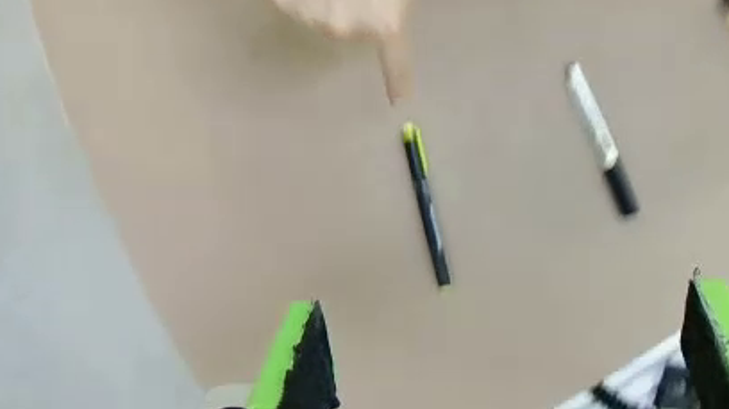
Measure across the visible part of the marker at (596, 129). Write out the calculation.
Real size: about 13.6 cm
Edges: (571, 65), (631, 214)
Size in the image = sqrt((631 - 571)^2 + (214 - 65)^2) = 161 px
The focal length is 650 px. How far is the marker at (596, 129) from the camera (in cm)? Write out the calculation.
Depth = focal length * real size / size in the image = 650 * 13.6 / 161 = 54.9 cm
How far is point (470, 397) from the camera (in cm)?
49.8
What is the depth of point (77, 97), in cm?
46.7
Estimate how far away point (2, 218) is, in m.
1.185
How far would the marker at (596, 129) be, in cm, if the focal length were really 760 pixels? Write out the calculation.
Depth = focal length * real size / size in the image = 760 * 13.6 / 161 = 64.2 cm
